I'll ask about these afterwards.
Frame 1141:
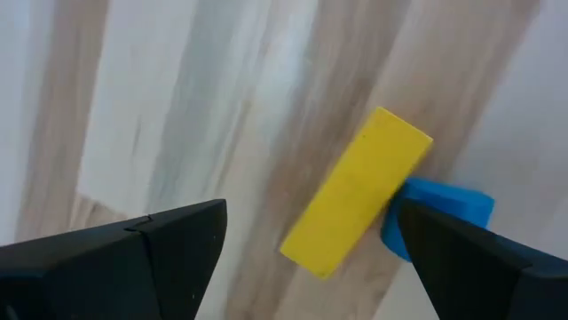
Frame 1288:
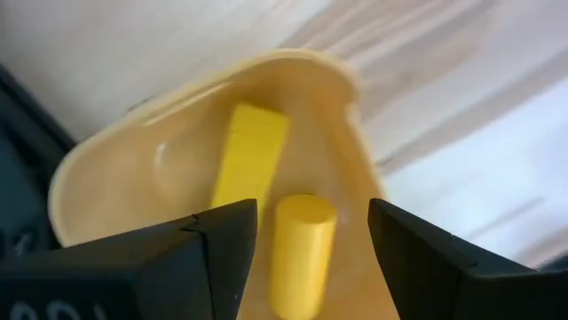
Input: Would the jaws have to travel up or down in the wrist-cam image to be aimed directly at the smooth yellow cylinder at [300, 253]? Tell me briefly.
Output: Looks like down.
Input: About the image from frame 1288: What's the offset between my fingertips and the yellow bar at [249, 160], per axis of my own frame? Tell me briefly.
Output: 0.028 m left, 0.010 m up and 0.033 m forward.
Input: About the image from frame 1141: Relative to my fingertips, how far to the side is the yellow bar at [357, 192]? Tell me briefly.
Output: For the yellow bar at [357, 192]: 0.019 m right.
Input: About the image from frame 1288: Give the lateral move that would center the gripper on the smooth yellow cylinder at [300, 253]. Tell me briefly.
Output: 0.004 m left or so.
